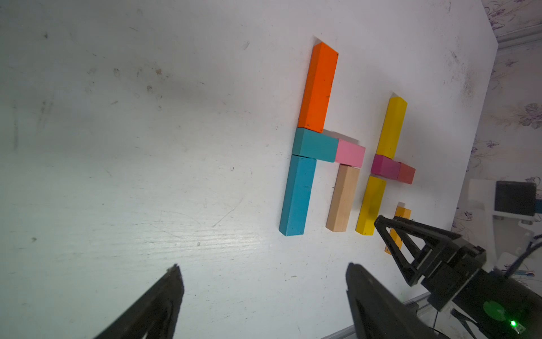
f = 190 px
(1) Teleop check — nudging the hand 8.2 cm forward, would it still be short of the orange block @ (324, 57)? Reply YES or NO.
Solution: YES
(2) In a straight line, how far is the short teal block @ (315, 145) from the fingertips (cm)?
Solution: ~15.8 cm
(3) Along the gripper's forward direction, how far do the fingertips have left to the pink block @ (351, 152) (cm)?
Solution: ~17.7 cm
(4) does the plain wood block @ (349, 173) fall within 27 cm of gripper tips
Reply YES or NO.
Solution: YES
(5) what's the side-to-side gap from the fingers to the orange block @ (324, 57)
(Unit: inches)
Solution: right by 2.5 in
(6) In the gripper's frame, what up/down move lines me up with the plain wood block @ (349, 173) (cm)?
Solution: down by 3.9 cm
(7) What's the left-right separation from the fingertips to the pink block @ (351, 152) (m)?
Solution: right by 0.113 m
